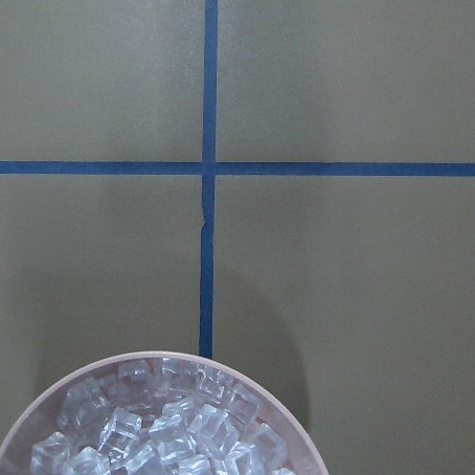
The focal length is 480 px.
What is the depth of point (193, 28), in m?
0.39
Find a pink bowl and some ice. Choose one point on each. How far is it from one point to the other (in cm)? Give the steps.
Pink bowl: pixel (35, 425), depth: about 29.8 cm
Ice: pixel (50, 453), depth: about 31.2 cm
Offset across the image: about 2.5 cm
Depth offset = 31.2 - 29.8 = 1.4 cm
Distance = sqrt(offset across the image^2 + depth offset^2) = sqrt(2.5^2 + 1.4^2) = 2.9 cm
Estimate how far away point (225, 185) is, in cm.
37.5
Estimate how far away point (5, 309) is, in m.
0.38
